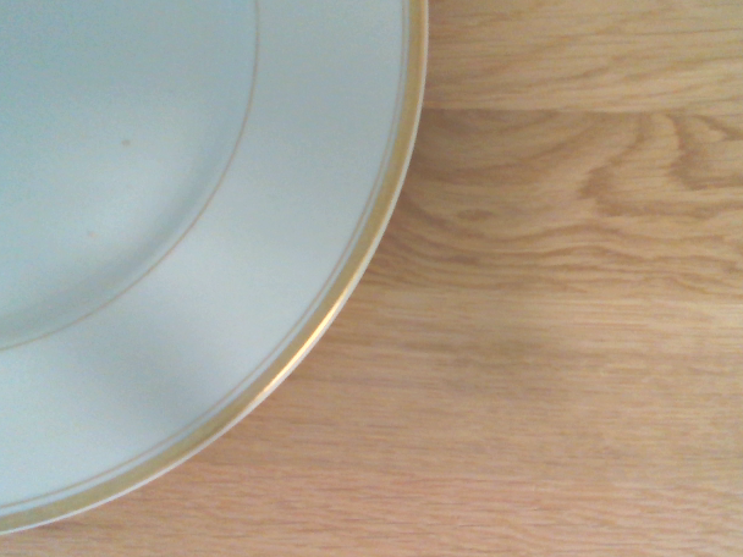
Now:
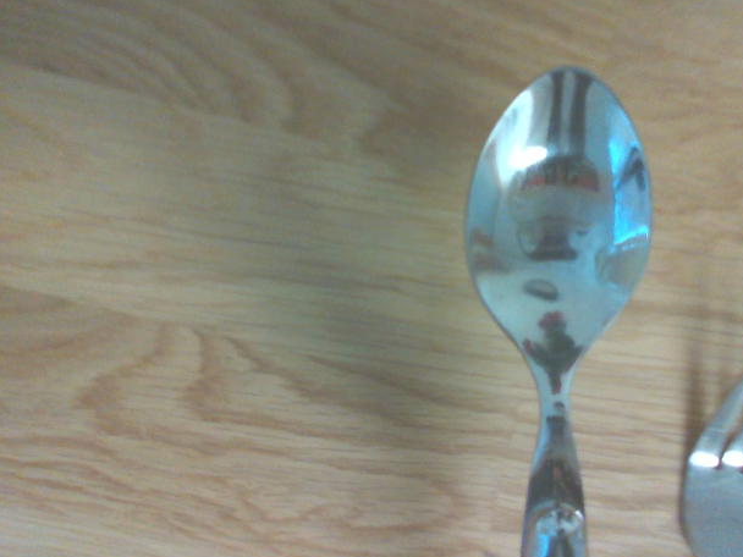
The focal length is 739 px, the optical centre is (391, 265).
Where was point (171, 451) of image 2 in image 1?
[669, 222]
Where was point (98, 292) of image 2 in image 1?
[579, 99]
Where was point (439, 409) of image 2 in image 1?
out of view
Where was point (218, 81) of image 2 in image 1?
out of view
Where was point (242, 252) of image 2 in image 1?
[693, 41]
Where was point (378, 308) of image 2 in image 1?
out of view
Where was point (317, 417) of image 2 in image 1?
out of view
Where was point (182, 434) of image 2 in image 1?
[675, 206]
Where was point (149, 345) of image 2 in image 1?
[630, 135]
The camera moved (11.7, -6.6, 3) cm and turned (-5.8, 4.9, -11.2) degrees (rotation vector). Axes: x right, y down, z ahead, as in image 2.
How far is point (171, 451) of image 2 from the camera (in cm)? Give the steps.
Match in image 1: (669, 222)
Lens distortion: small
Without the rotation = (669, 222) rotated by (5.8, -4.9, 11.2) degrees = (611, 197)
Parallax in x = 611 − 171 = 440 px
Pixels from centre = 611 − 391 = 220 px
Depth = (focal length × move right − pixels from centre × move ahead) ÷ parallax = (739 × 11.7 − 220 × 3) ÷ 440 = (8646.3 − 660) ÷ 440 = 7986.3 ÷ 440 = 18.2 cm
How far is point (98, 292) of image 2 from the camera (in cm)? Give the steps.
Match in image 1: (579, 99)
Lens distortion: small
Without the rotation = (579, 99) rotated by (5.8, -4.9, 11.2) degrees = (553, 57)
Parallax in x = 553 − 98 = 455 px
Pixels from centre = 553 − 391 = 162 px
Depth = (focal length × move right − pixels from centre × move ahead) ÷ parallax = (739 × 11.7 − 162 × 3) ÷ 455 = (8646.3 − 486) ÷ 455 = 8160.3 ÷ 455 = 17.9 cm
